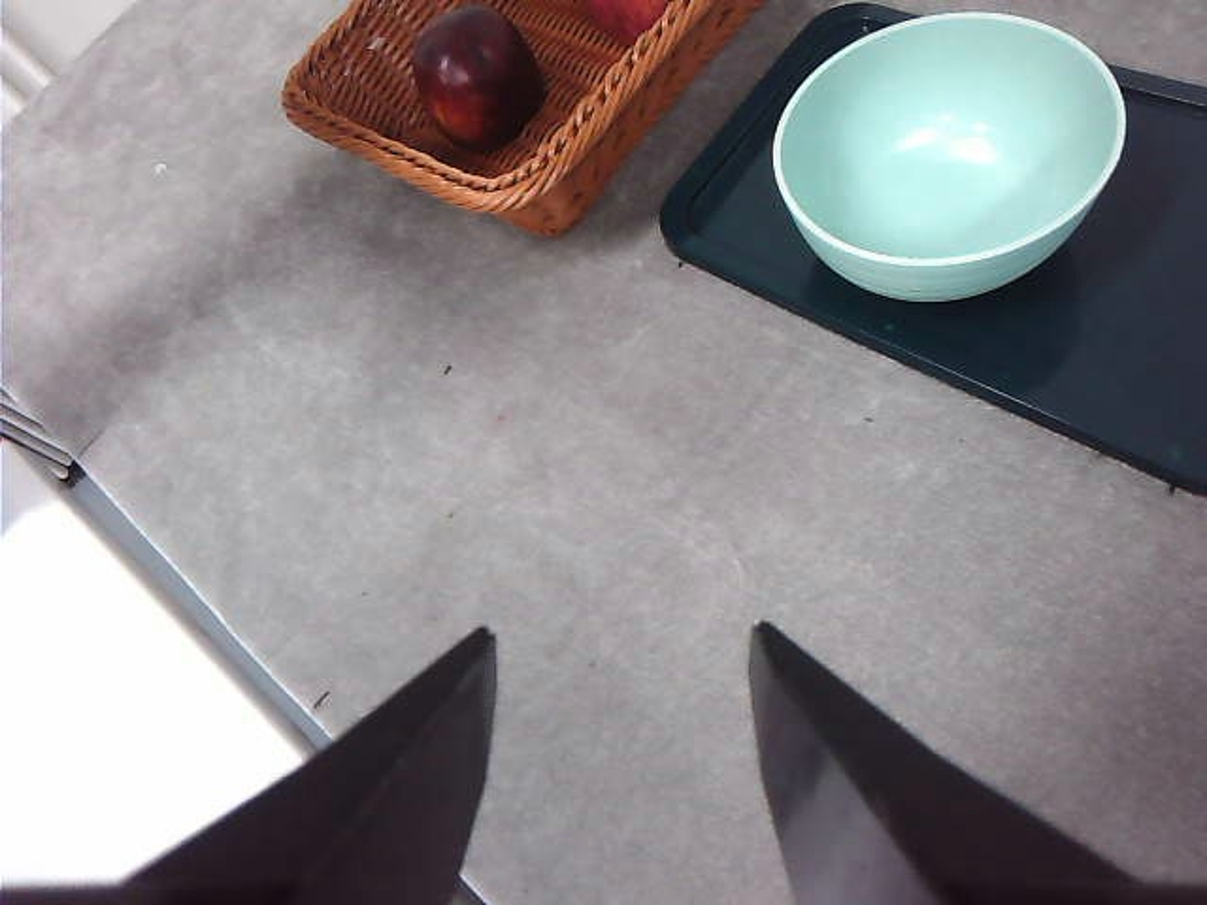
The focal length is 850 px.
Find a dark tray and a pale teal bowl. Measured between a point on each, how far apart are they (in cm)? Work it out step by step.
Dark tray: pixel (1087, 347), depth: about 31.7 cm
Pale teal bowl: pixel (949, 146), depth: about 36.5 cm
Offset in the image plane: about 9.8 cm
Depth offset = 36.5 - 31.7 = 4.8 cm
Total distance = sqrt(offset in the image plane^2 + depth offset^2) = sqrt(9.8^2 + 4.8^2) = 10.9 cm
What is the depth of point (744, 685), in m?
0.30
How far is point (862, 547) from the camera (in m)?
0.31
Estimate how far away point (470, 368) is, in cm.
40.4
